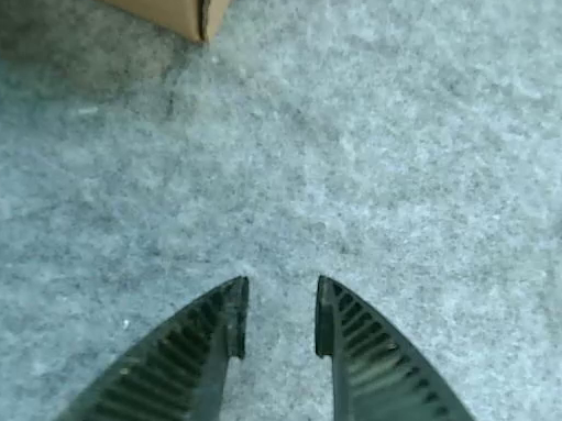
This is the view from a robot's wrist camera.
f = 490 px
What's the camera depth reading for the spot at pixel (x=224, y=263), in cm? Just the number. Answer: 13.3
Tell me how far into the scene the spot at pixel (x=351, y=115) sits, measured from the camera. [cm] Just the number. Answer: 14.1
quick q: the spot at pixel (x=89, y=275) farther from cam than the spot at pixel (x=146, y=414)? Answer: Yep
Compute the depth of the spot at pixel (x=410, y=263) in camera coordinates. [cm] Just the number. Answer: 14.0
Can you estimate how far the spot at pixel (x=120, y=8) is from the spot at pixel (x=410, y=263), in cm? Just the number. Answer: 10.7
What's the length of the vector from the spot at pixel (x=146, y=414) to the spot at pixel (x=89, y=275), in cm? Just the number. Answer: 5.7
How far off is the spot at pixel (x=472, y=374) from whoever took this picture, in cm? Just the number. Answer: 13.9
